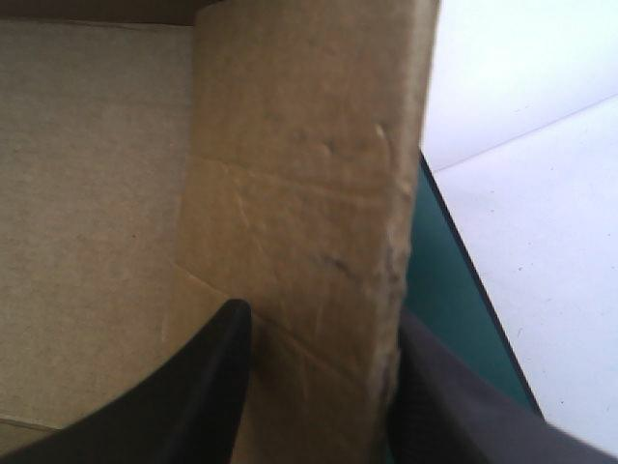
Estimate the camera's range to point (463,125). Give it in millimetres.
211 mm
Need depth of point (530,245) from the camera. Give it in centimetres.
21.2 cm
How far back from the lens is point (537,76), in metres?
0.206 m
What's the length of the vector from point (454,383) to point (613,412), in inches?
6.8 in
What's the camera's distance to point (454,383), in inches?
3.2 in
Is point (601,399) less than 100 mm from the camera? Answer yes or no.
No
